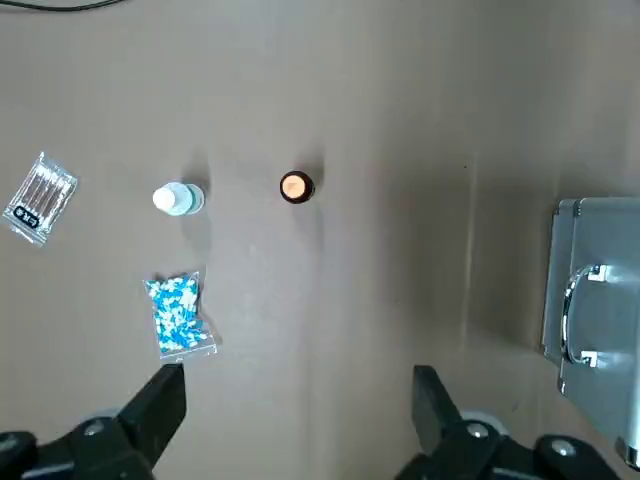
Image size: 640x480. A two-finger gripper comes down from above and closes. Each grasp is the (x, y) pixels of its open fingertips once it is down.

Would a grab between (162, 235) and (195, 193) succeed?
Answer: No

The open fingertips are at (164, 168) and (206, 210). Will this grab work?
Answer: No

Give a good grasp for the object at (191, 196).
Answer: [[177, 175], [178, 222]]

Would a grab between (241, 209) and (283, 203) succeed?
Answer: No

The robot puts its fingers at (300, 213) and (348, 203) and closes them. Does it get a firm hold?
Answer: No

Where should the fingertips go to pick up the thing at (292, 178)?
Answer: [[274, 192], [317, 185]]

